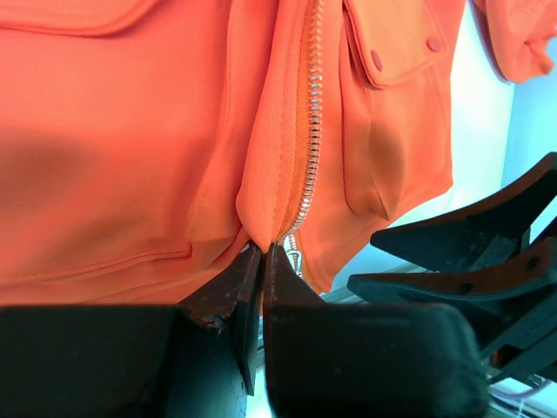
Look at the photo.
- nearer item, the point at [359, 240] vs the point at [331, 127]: The point at [331, 127].
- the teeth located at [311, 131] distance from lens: 6 in.
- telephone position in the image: Not in view.
